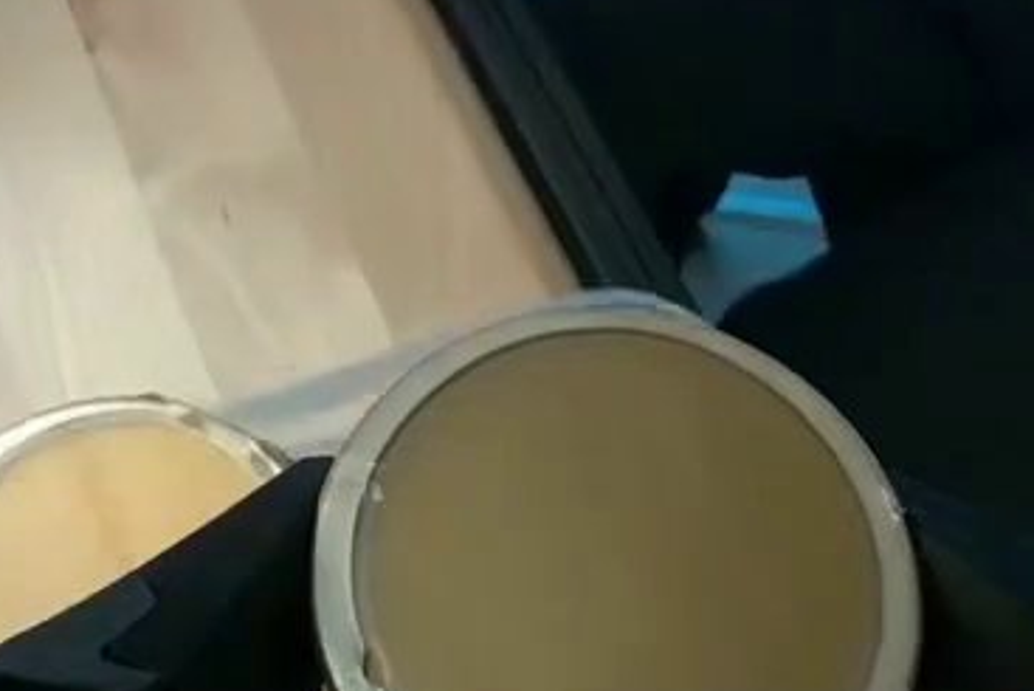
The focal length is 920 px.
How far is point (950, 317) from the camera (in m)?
0.388
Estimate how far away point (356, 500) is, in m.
0.087
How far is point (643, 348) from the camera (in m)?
0.095
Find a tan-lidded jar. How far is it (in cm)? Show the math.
Position in the image: (618, 607)
Edges: (316, 576), (914, 576)
Apparent size = 914 - 316 = 598 px
Actual size ≈ 5.5 cm
Depth = focal length * actual size / apparent size = 920 * 5.5 / 598 = 8.5 cm
